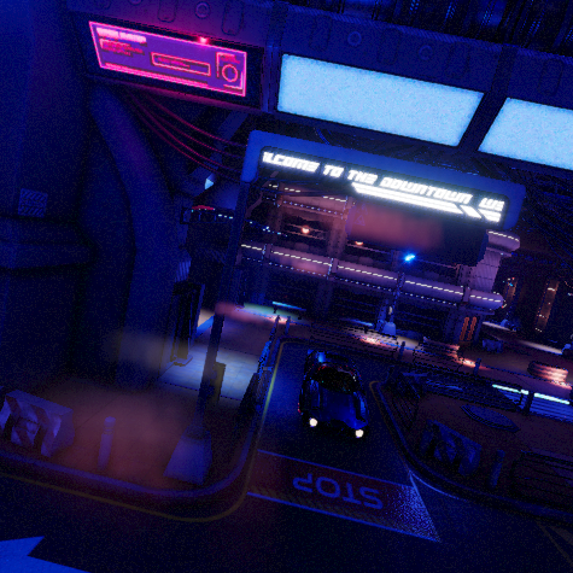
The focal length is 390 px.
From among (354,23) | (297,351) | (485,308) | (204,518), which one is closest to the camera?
(204,518)

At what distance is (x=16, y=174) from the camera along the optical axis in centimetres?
858

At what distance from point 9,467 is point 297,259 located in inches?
896

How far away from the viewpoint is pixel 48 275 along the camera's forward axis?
32.0 feet

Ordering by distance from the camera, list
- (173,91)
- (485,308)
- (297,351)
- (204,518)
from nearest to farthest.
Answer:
(204,518)
(173,91)
(297,351)
(485,308)

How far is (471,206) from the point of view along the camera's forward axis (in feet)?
24.4

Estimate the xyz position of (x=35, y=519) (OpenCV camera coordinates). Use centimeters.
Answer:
(-427, 396, 649)

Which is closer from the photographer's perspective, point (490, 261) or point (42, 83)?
point (42, 83)

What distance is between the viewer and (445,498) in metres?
9.86

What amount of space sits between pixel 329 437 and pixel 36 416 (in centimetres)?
775

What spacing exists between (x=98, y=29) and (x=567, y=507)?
16827 mm

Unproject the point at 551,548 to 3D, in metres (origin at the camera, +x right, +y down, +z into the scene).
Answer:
(6.03, 5.95, 8.87)

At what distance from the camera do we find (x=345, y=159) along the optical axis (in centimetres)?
741

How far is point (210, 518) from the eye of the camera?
7.42 meters

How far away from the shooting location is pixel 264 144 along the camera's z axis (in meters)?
7.46

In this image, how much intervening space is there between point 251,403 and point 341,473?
3.46 metres

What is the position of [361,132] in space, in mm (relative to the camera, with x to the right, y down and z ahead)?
(1870, -3874, 9720)

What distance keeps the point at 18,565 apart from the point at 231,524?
341 cm

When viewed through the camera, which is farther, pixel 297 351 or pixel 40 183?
pixel 297 351

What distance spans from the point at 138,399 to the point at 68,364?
8.53 feet

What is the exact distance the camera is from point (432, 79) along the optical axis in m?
8.49

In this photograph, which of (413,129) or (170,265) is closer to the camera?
(413,129)

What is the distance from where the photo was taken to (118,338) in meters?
11.5
